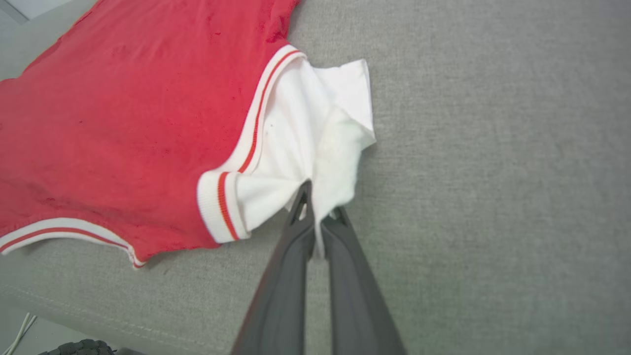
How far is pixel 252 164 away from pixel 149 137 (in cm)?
9.3

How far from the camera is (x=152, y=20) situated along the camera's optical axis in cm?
24.1

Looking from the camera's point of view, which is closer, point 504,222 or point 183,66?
point 504,222

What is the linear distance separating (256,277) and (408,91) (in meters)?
0.144

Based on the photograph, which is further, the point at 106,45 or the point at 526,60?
the point at 106,45

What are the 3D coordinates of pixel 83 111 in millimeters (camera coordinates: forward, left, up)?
(202, 201, 55)

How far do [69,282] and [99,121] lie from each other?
12.4cm

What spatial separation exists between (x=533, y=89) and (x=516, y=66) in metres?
0.019

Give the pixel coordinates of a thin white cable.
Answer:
[22, 331]

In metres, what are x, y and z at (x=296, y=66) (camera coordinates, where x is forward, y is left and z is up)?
(0.159, 0.012, 0.072)

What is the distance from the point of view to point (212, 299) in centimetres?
13.4

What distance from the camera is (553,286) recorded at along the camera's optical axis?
10.4 cm

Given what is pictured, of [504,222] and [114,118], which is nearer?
[504,222]

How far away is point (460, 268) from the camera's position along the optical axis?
114 millimetres

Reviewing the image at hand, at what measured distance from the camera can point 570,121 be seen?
12.7cm

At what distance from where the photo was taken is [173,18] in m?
0.233

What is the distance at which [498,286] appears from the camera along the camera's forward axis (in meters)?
0.109

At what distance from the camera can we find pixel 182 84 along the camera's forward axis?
192mm
